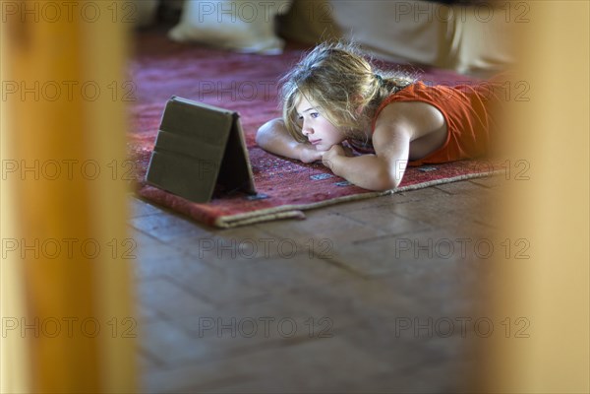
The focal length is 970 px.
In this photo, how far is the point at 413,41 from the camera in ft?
13.3

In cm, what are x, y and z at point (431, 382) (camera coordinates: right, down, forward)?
(20, 27, 139)

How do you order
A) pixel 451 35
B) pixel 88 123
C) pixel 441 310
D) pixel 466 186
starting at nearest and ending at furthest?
1. pixel 88 123
2. pixel 441 310
3. pixel 466 186
4. pixel 451 35

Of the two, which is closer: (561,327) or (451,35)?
(561,327)

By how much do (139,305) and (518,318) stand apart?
0.87 meters

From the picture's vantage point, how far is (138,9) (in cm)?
480

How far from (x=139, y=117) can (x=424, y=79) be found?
1.17 meters

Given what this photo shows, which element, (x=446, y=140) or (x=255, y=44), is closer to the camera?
(x=446, y=140)

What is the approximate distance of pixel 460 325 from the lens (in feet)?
5.33

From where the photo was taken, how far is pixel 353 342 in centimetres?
155

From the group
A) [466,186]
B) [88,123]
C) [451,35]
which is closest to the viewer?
[88,123]

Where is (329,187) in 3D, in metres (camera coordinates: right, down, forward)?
(0.08, -0.02, 2.33)

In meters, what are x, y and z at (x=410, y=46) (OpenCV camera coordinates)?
(0.48, -0.63, 4.05)

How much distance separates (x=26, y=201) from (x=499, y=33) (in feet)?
10.9

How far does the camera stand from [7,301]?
100cm

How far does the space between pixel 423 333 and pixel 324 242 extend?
18.0 inches

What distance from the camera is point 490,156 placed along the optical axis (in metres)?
2.66

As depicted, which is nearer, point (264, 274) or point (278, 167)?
point (264, 274)

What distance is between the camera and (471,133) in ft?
8.50

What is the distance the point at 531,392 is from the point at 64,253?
48 cm

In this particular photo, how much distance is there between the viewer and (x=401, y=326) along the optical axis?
1615 mm

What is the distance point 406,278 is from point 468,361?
378 millimetres

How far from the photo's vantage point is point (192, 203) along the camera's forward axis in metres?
2.17
